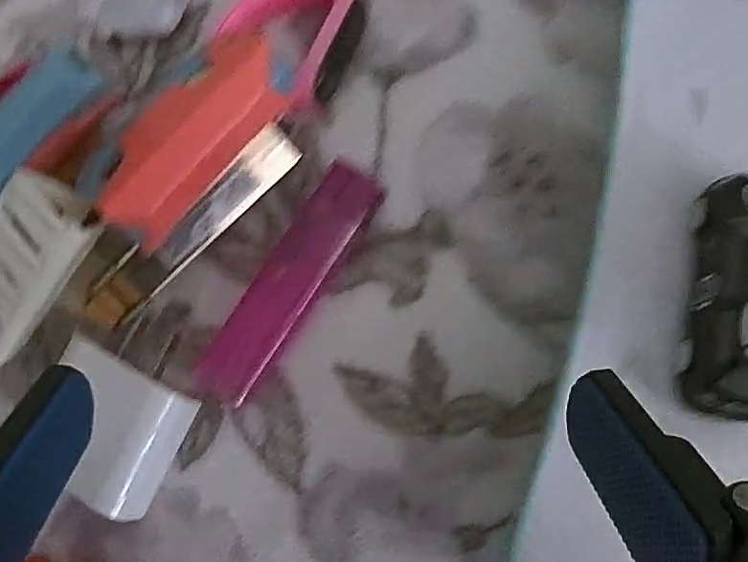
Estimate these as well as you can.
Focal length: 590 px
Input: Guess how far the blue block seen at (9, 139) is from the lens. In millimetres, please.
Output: 150 millimetres.
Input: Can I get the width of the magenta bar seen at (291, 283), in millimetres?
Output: 19 millimetres.
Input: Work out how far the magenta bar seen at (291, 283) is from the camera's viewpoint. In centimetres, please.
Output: 17.4 centimetres.
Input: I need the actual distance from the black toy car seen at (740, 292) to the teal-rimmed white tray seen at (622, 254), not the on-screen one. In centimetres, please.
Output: 4.3 centimetres.
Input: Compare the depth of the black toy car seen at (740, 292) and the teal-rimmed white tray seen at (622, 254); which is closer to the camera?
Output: The black toy car.
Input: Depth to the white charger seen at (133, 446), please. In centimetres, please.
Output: 14.7 centimetres.
